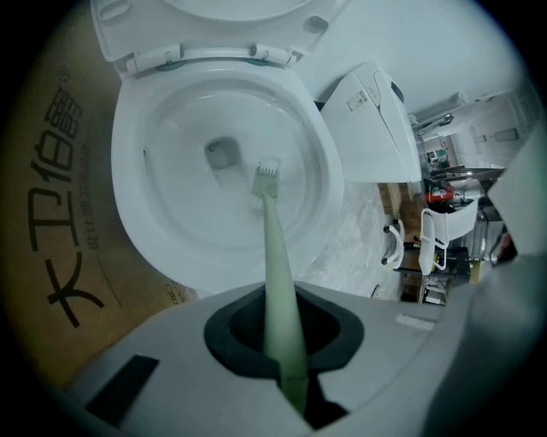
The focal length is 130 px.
depth at pixel (345, 136) = 58.9 cm.
pixel (244, 102) camera distance = 23.6 cm.
pixel (238, 192) compared to pixel (354, 240), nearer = Pixel (238, 192).
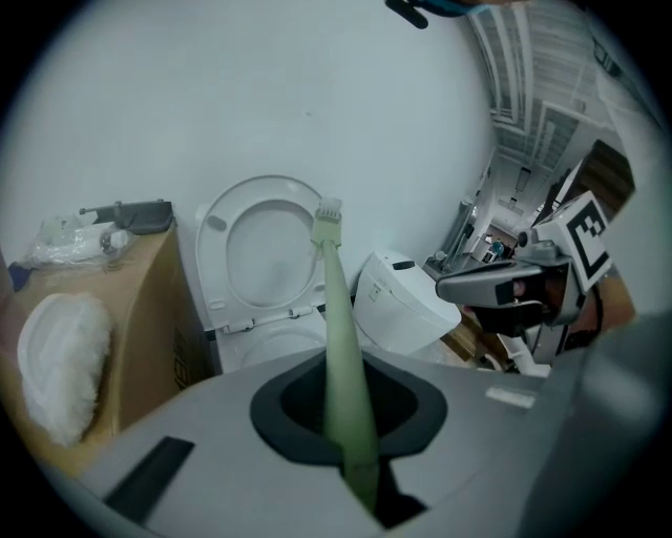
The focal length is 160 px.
depth at pixel (296, 343) = 54.9 cm.
pixel (360, 288) camera distance = 105.1 cm.
pixel (457, 210) compared to pixel (389, 162), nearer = Pixel (389, 162).
